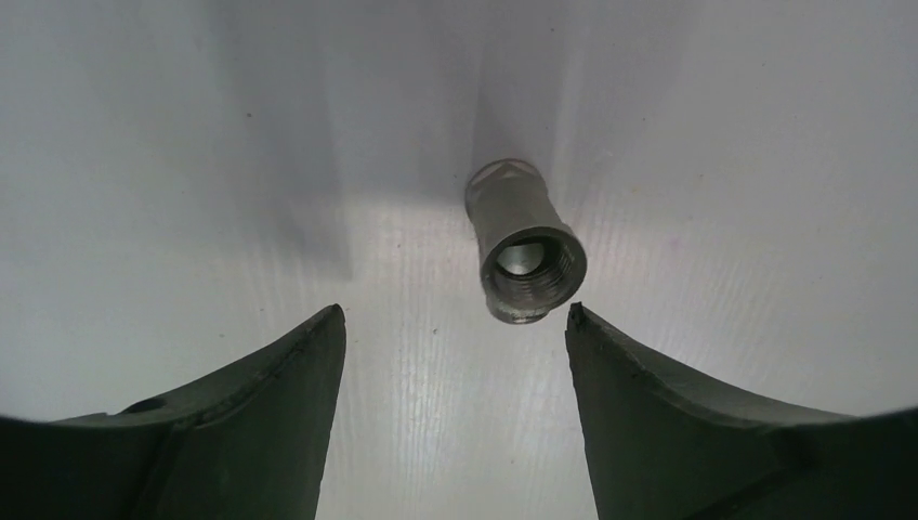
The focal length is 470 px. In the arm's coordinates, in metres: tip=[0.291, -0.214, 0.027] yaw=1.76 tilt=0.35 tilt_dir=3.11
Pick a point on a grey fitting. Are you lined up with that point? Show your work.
Grey fitting: at (534, 291)
Going straight down, the gripper lands at: (452, 282)
Error right in the image ≈ 0.020 m
Error up in the image ≈ 0.021 m
Image right, in the arm's axes = (cos(yaw), sin(yaw)) = (cos(1.76), sin(1.76)) = (-0.188, 0.982)
Image up, in the arm's axes = (-sin(yaw), cos(yaw)) = (-0.982, -0.188)
Move = error right × image right + error up × image up = 0.020 × (-0.188, 0.982) + 0.021 × (-0.982, -0.188) = (-0.024, 0.016) m
Goal = tip + move = (0.291, -0.214) + (-0.024, 0.016) = (0.267, -0.198) m
Distance to move = √((-0.024)² + 0.016²) = 0.029 m
Lined up (within 0.02 m)? 0.029 ≥ 0.02, so no
